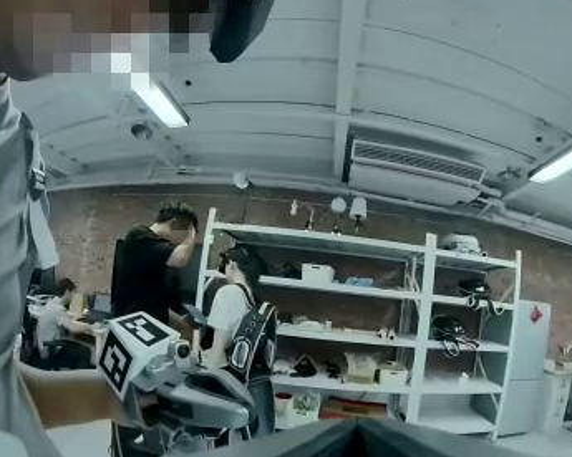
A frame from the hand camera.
Prompt: The surface at (368, 333) to the surface at (332, 302), how far? [metres]
Response: Approx. 0.65m.

Prompt: Estimate depth: the surface at (342, 70). [metres]
Response: Approx. 1.46m.

Prompt: Estimate depth: the surface at (473, 187). [metres]
Response: Approx. 2.05m.

Prompt: How far does the surface at (368, 333) lie from the point of view of this shot? [metres]
Response: Approx. 1.91m.

Prompt: Depth estimate for the surface at (332, 302), please. [metres]
Response: Approx. 2.51m.

